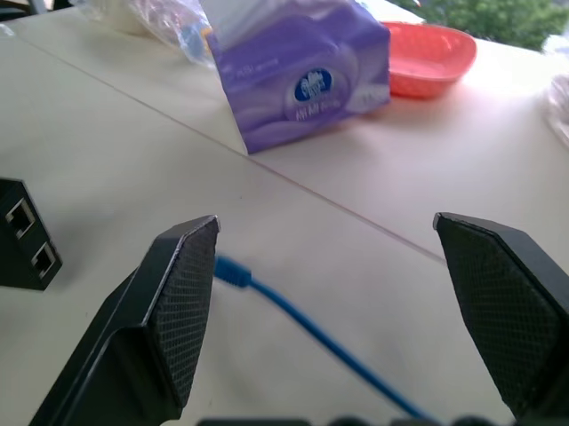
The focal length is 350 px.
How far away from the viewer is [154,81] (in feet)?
1.27

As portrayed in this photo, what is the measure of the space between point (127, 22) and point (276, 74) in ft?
1.14

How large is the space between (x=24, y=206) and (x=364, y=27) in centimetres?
24.5

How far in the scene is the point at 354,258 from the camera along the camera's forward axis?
0.642 feet

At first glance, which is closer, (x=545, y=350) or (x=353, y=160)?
(x=545, y=350)

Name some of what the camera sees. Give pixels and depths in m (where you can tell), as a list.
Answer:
- box (22, 235): 0.163 m
- cord (300, 317)

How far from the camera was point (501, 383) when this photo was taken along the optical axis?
0.233 feet

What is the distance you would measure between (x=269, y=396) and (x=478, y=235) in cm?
10.1

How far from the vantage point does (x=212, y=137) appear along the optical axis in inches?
11.53

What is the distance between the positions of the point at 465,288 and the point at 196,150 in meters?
0.23

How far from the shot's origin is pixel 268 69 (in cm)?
24.4

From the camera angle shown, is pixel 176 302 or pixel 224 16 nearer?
pixel 176 302

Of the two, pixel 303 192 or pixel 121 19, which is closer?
pixel 303 192

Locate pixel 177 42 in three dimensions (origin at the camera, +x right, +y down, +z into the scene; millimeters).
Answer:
(-112, -188, 382)

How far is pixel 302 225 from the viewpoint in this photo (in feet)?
0.71

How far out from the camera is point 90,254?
0.647ft

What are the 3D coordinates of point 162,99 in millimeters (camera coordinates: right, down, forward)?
(-118, -114, 351)

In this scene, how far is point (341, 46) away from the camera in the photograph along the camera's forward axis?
0.817 feet
